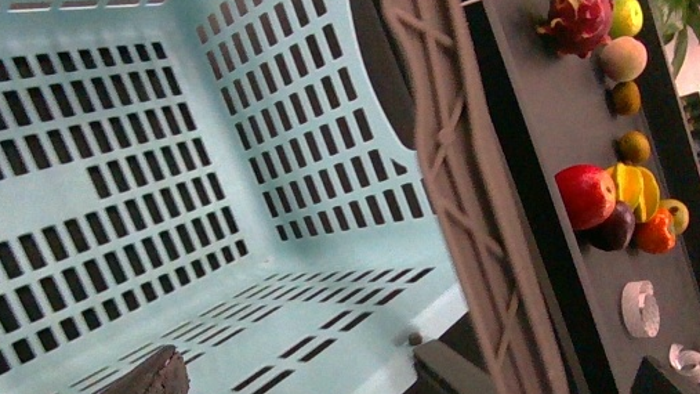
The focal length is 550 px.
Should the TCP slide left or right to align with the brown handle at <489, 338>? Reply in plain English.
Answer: right
